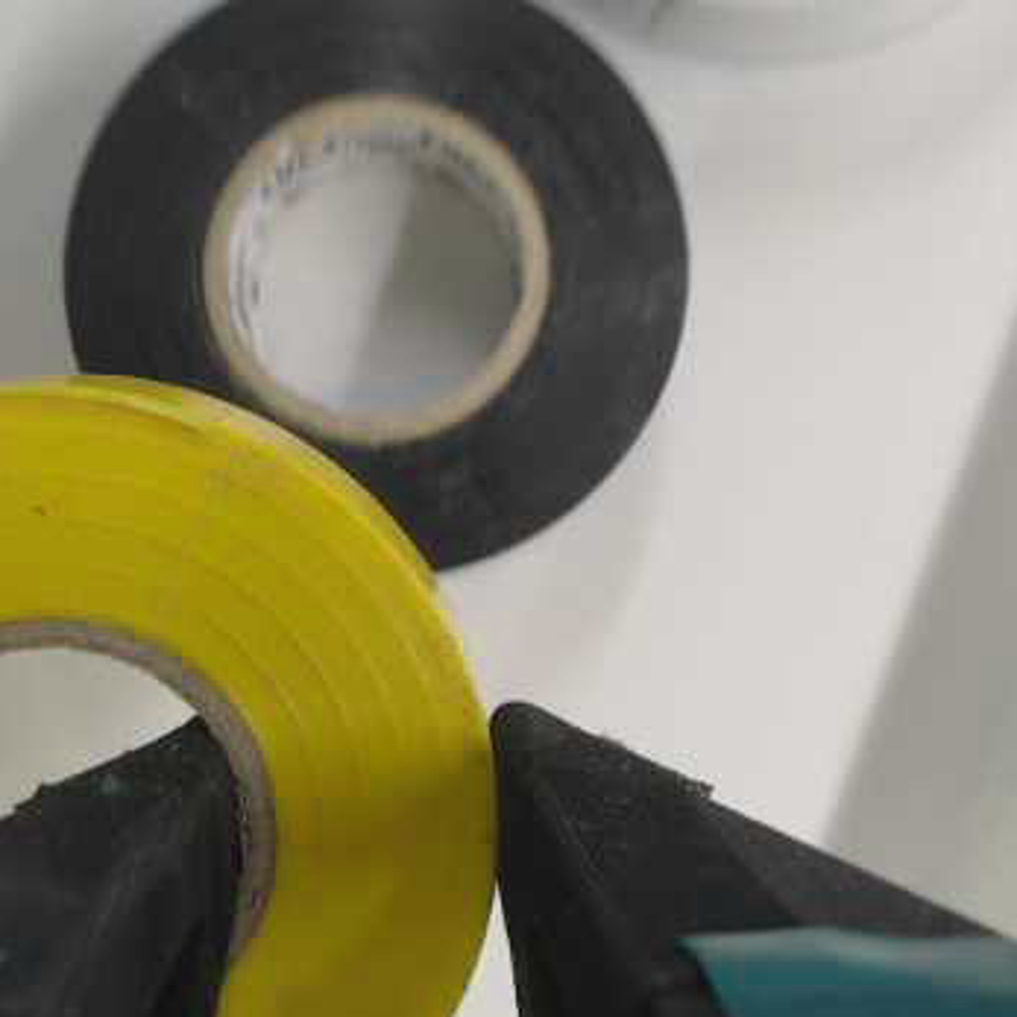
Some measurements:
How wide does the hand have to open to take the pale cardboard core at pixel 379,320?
The breadth of the pale cardboard core at pixel 379,320 is about 3.7 cm.

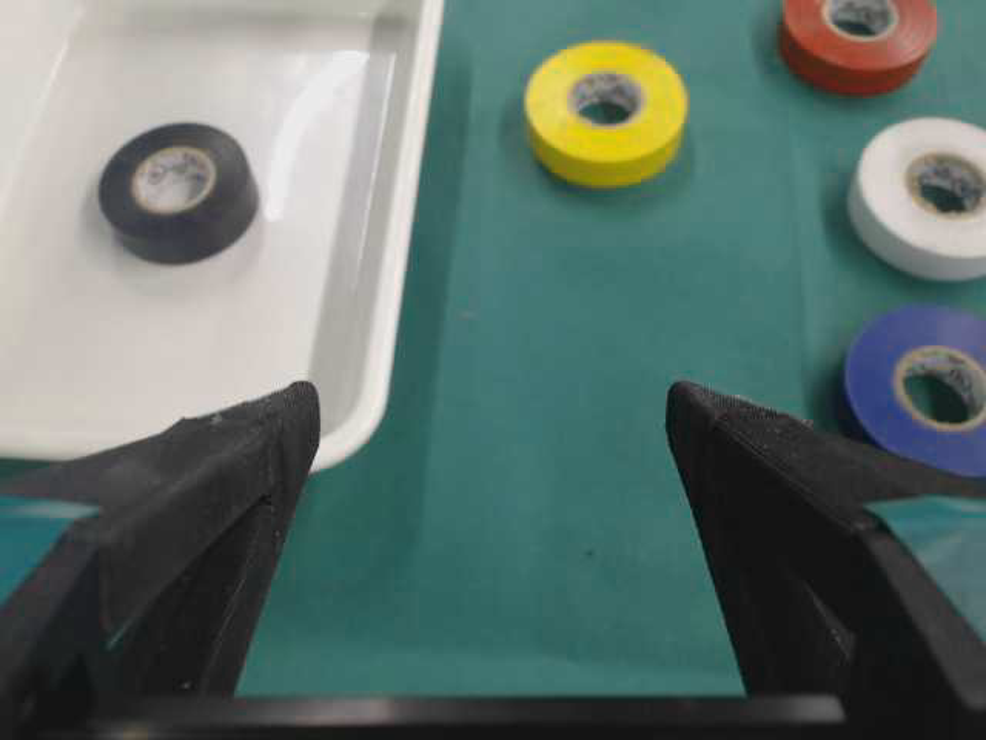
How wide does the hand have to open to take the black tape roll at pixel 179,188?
The breadth of the black tape roll at pixel 179,188 is about 6.4 cm.

